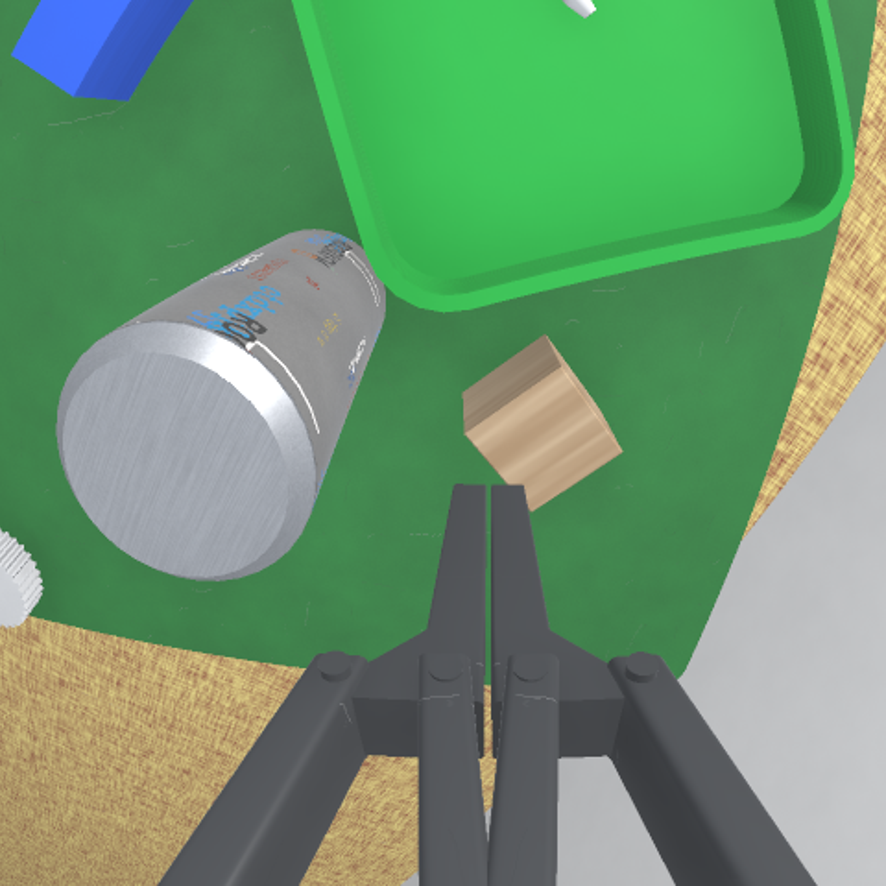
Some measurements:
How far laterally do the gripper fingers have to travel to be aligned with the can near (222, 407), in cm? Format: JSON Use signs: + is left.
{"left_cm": 4.3}

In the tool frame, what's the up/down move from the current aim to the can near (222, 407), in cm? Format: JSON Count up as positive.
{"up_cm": 3.4}

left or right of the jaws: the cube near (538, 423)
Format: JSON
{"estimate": "right"}

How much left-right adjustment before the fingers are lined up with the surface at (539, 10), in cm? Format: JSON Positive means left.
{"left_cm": -1.7}

